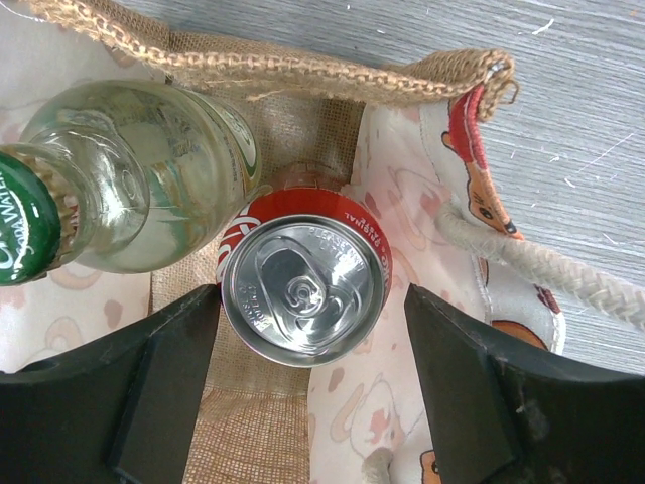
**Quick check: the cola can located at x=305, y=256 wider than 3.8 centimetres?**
Yes

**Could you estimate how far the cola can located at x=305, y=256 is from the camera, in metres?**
Around 0.122 metres.

